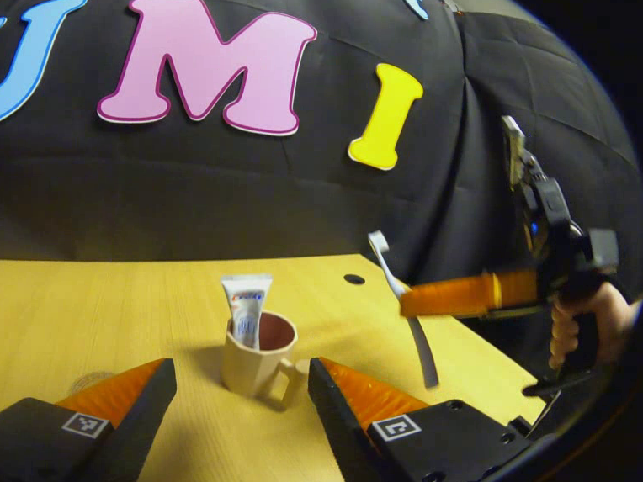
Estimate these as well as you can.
(1) what is distance of the spot at pixel (95, 216) to the camera
Use a full sentence.
Solution: The camera is separated from the spot at pixel (95, 216) by 34.7 cm.
(2) how far away is the spot at pixel (374, 217) from the camera in this shot
Use a full sentence.
Solution: The depth of the spot at pixel (374, 217) is 70.5 cm.
(3) In terms of distance from the camera, does the spot at pixel (112, 211) exceed the spot at pixel (333, 413)? Write 1 for yes and 0 for no.
Solution: 1
